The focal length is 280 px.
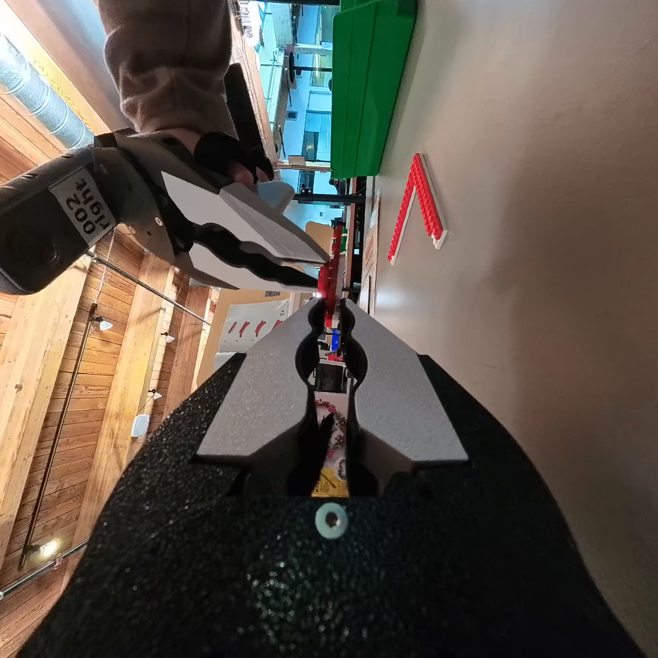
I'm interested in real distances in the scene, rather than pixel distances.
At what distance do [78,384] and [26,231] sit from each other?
373.7 centimetres

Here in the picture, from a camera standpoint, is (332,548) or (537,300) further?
(537,300)

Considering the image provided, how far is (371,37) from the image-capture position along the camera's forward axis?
1.171 feet

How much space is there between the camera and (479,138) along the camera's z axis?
162mm

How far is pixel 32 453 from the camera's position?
2.113 metres

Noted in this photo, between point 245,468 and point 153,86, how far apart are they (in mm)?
263

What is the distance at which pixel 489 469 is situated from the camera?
0.062 meters

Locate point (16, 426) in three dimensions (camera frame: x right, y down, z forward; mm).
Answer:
(-2314, 723, 2047)

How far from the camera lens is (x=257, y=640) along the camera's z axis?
38 mm

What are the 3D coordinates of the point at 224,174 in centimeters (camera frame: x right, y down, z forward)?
(-6.5, -9.6, 17.2)

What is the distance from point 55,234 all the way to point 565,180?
24.9cm

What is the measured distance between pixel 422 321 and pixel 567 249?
0.143 meters

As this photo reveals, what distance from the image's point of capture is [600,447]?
0.254ft

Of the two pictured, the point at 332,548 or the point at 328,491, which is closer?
the point at 332,548

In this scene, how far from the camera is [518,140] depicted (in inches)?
4.91

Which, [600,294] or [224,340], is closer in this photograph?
[600,294]

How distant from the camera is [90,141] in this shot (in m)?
1.913
